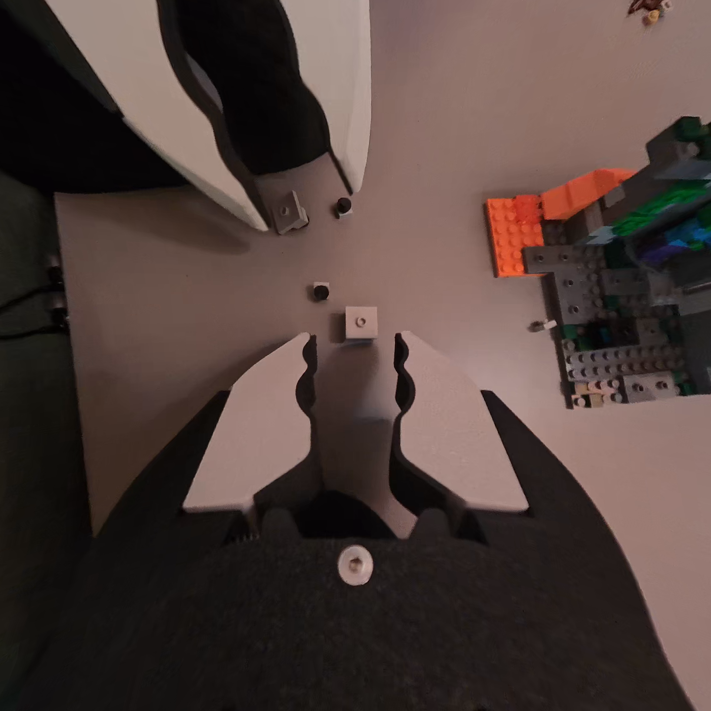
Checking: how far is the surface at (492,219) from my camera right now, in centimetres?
17.7 cm
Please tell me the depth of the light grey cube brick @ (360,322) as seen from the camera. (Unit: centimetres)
15.0 cm
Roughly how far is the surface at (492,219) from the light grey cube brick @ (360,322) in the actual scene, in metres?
0.105 m
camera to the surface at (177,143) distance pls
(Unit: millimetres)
100 mm
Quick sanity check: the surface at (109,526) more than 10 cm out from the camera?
no
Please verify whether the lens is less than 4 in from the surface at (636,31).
no
